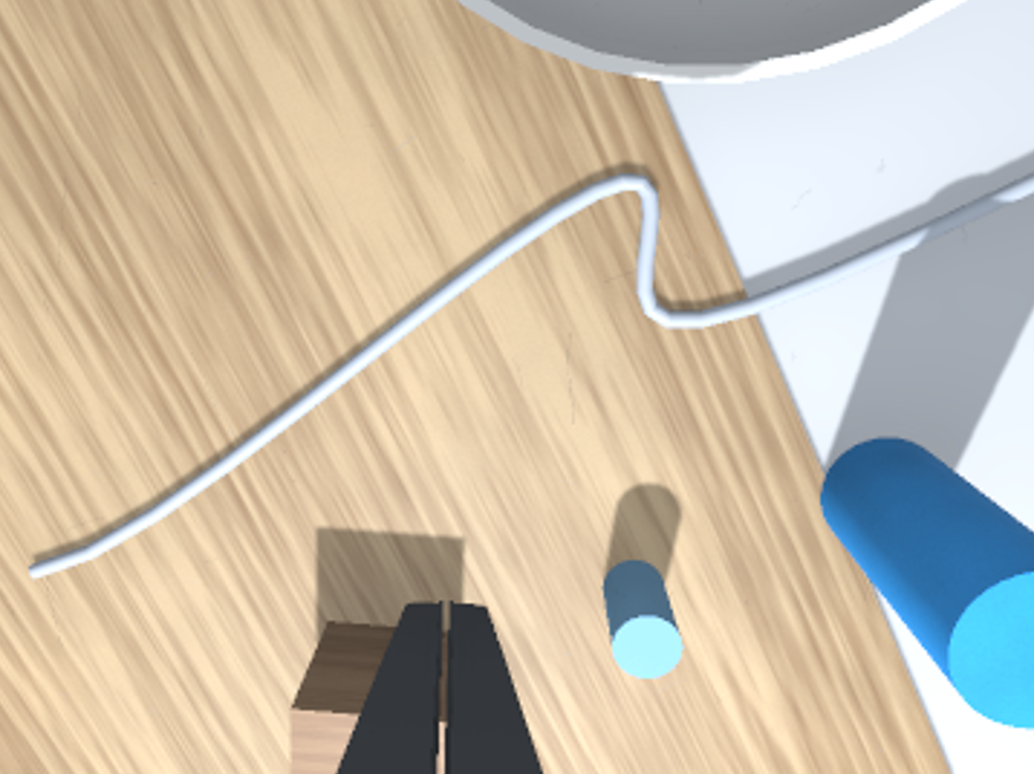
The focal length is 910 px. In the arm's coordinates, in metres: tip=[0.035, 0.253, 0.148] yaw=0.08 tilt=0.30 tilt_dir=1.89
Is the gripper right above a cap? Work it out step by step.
Cap: pixel (642, 619)
Where the gripper would land: (485, 400)
Error right in the picture ≈ 0.041 m
Error up in the picture ≈ -0.043 m
Picture right, in the arm's axes = (cos(yaw), sin(yaw)) = (cos(0.08), sin(0.08)) = (0.997, 0.080)
Picture up, in the arm's axes = (-sin(yaw), cos(yaw)) = (-0.080, 0.997)
Move = error right * picture right + error up * picture up = 0.041 * (0.997, 0.080) + (-0.043) * (-0.080, 0.997) = (0.044, -0.040) m
Target = tip + move = (0.035, 0.253) + (0.044, -0.040) = (0.079, 0.213) m
Distance to move = sqrt(0.044^2 + (-0.040)^2) = 0.059 m
Lined up (within 0.02 m)? 0.059 >= 0.02, so no
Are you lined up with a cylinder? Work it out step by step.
Cylinder: pixel (977, 587)
Where the gripper would land: (485, 400)
Error right in the picture ≈ 0.094 m
Error up in the picture ≈ -0.010 m
Picture right, in the arm's axes = (cos(yaw), sin(yaw)) = (cos(0.08), sin(0.08)) = (0.997, 0.080)
Picture up, in the arm's axes = (-sin(yaw), cos(yaw)) = (-0.080, 0.997)
Move = error right * picture right + error up * picture up = 0.094 * (0.997, 0.080) + (-0.010) * (-0.080, 0.997) = (0.095, -0.002) m
Target = tip + move = (0.035, 0.253) + (0.095, -0.002) = (0.130, 0.251) m
Distance to move = sqrt(0.095^2 + (-0.002)^2) = 0.095 m
Lined up (within 0.02 m)? 0.095 >= 0.02, so no
